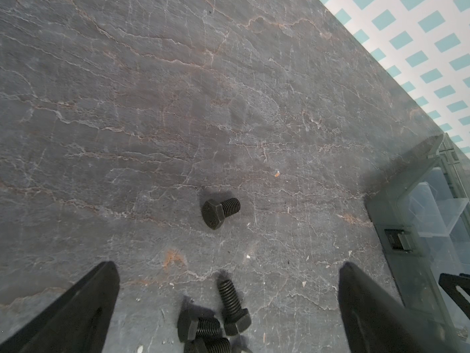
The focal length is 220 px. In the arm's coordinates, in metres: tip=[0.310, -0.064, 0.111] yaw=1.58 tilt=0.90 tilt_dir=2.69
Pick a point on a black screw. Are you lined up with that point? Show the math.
Black screw: pixel (193, 326)
Going straight down, the gripper lands at: (160, 253)
Error right in the picture ≈ 0.023 m
Error up in the picture ≈ -0.046 m
Picture right, in the arm's axes = (cos(yaw), sin(yaw)) = (cos(1.58), sin(1.58)) = (-0.009, 1.000)
Picture up, in the arm's axes = (-sin(yaw), cos(yaw)) = (-1.000, -0.009)
Move = error right × picture right + error up × picture up = 0.023 × (-0.009, 1.000) + (-0.046) × (-1.000, -0.009) = (0.046, 0.023) m
Target = tip + move = (0.310, -0.064) + (0.046, 0.023) = (0.356, -0.041) m
Distance to move = √(0.046² + 0.023²) = 0.051 m
Lined up (within 0.02 m)? 0.051 ≥ 0.02, so no
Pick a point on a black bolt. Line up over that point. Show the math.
Black bolt: pixel (215, 211)
Going straight down, the gripper lands at: (160, 253)
Error right in the picture ≈ 0.037 m
Error up in the picture ≈ 0.030 m
Picture right, in the arm's axes = (cos(yaw), sin(yaw)) = (cos(1.58), sin(1.58)) = (-0.009, 1.000)
Picture up, in the arm's axes = (-sin(yaw), cos(yaw)) = (-1.000, -0.009)
Move = error right × picture right + error up × picture up = 0.037 × (-0.009, 1.000) + 0.030 × (-1.000, -0.009) = (-0.030, 0.037) m
Target = tip + move = (0.310, -0.064) + (-0.030, 0.037) = (0.280, -0.027) m
Distance to move = √((-0.030)² + 0.037²) = 0.048 m
Lined up before moving (within 0.02 m)? 0.048 ≥ 0.02, so no
